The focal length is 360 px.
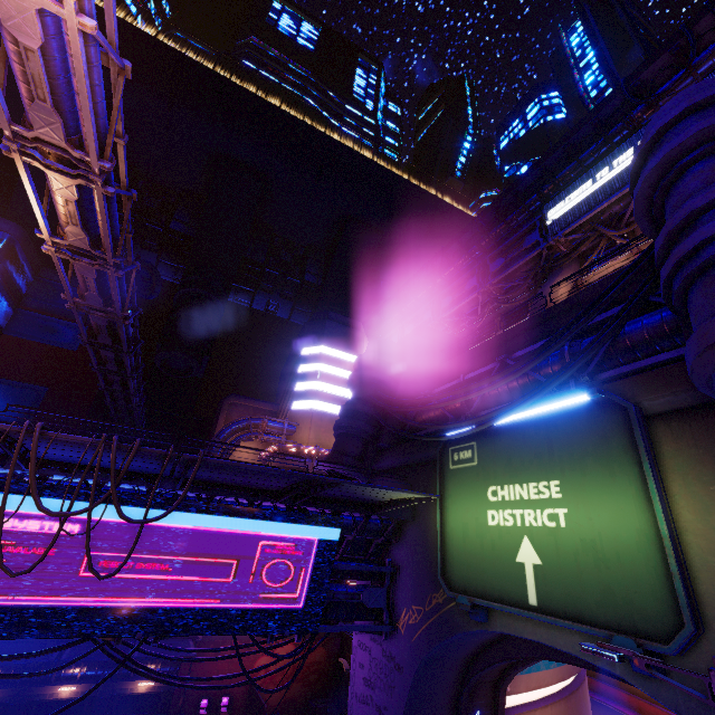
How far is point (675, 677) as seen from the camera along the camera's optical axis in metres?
7.55

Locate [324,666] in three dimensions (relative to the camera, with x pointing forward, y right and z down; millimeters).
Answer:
(33000, -3042, 28514)

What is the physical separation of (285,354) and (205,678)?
66155 millimetres

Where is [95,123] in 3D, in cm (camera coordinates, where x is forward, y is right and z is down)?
(1030, -755, -675)

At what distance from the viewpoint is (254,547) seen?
1322 centimetres

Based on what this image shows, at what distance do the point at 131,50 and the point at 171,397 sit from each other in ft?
175

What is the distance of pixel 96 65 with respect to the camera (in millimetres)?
9117

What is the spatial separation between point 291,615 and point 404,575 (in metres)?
5.22

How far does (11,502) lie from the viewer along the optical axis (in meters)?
10.5

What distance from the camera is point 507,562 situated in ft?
36.1

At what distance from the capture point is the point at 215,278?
57.3 m

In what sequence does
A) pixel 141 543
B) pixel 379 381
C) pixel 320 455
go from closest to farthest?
pixel 141 543 → pixel 379 381 → pixel 320 455

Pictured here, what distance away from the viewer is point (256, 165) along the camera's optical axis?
63.3 m

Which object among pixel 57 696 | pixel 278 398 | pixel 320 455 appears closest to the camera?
pixel 57 696

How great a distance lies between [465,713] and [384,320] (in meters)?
49.0

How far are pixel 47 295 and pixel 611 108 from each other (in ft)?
203

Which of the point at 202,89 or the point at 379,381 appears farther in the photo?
the point at 202,89

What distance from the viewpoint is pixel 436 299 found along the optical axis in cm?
4681

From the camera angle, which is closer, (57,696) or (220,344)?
(57,696)

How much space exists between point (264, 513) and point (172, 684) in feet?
21.2

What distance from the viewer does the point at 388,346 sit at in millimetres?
22219

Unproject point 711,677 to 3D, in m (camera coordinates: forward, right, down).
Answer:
(3.75, 3.71, 3.35)

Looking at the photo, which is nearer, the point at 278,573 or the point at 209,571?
the point at 209,571
